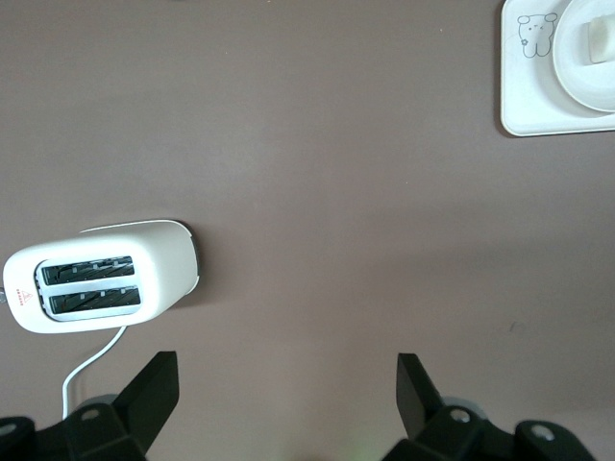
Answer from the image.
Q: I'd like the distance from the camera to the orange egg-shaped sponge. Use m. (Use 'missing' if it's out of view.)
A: missing
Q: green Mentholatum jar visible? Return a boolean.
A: false
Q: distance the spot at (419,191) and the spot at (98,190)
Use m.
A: 0.551 m
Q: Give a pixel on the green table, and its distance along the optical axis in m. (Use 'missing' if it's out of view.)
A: missing
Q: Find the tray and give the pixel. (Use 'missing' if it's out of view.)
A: (528,91)
